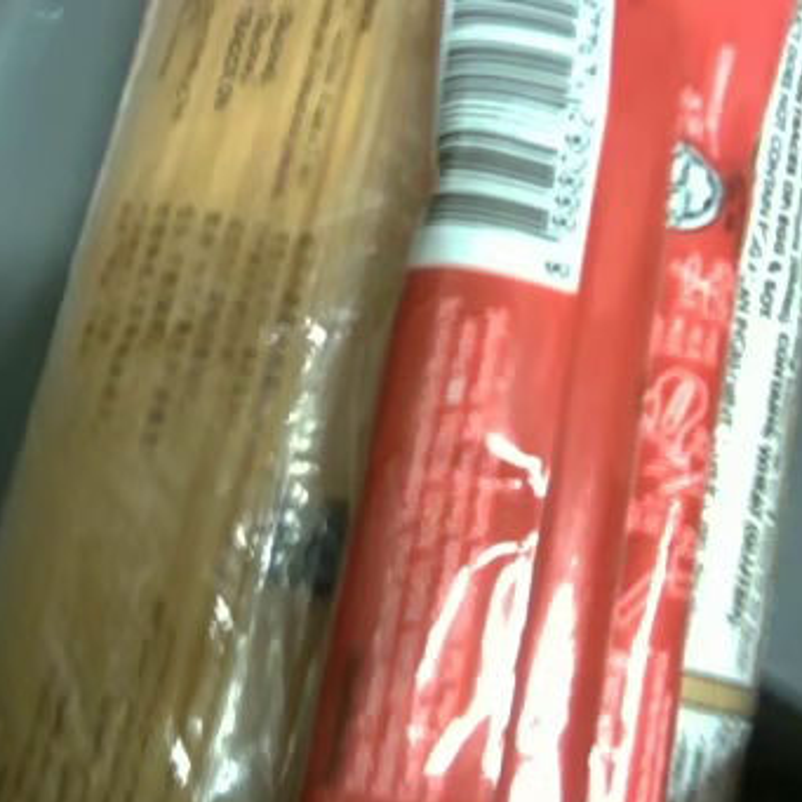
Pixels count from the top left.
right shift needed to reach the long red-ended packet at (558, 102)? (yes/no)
yes

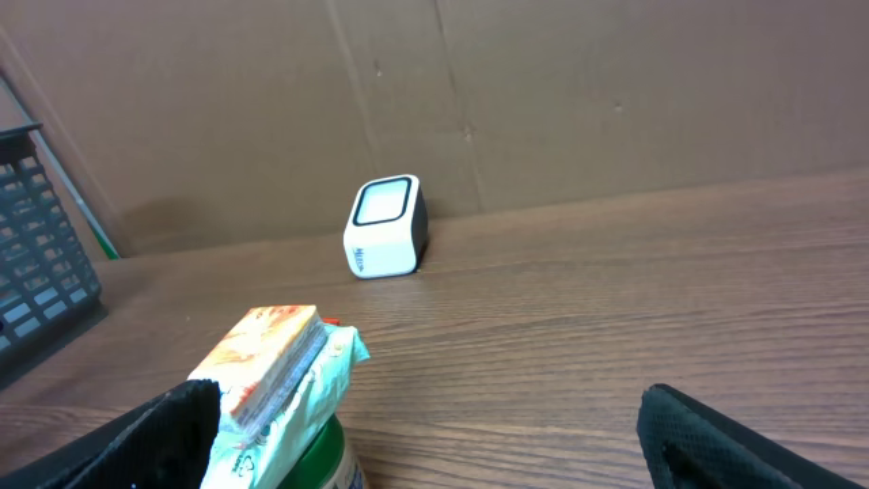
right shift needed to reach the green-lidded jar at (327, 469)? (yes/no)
no

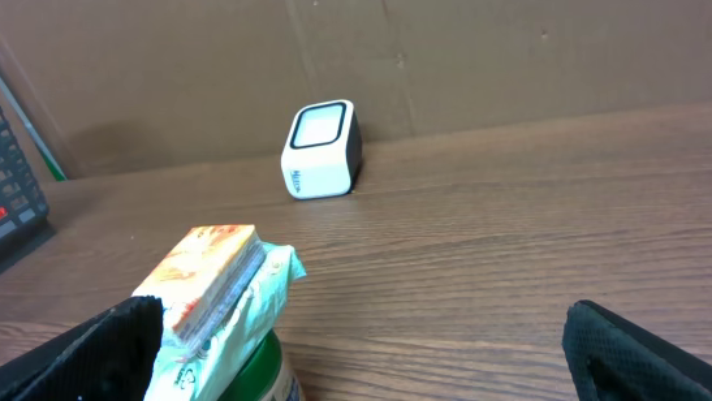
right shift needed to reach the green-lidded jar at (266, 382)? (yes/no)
no

